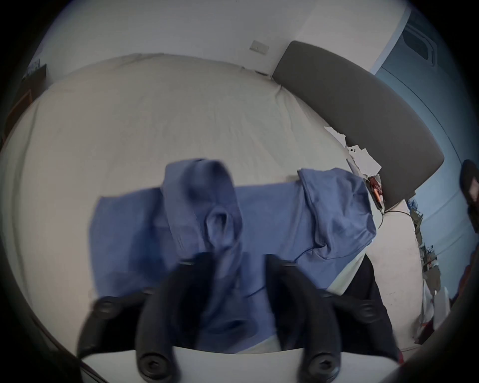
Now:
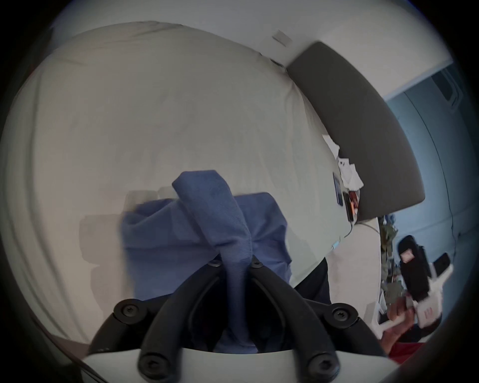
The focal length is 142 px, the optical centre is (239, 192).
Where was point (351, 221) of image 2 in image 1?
[380, 209]
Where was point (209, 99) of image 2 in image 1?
[191, 98]
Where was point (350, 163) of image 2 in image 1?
[361, 148]
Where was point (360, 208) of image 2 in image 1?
[385, 194]
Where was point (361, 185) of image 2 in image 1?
[379, 168]
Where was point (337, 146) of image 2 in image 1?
[343, 135]
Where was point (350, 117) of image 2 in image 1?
[346, 102]
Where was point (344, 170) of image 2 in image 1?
[356, 157]
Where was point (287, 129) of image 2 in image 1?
[284, 119]
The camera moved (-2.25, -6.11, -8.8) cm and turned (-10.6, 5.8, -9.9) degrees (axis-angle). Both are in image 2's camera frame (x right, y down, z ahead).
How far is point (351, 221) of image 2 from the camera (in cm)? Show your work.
In image 1: (380, 209)
Lens distortion: too large to triangulate
Depth ~ 59.2 cm
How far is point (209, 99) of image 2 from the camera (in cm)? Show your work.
In image 1: (191, 98)
Lens distortion: too large to triangulate
Depth ~ 32.6 cm
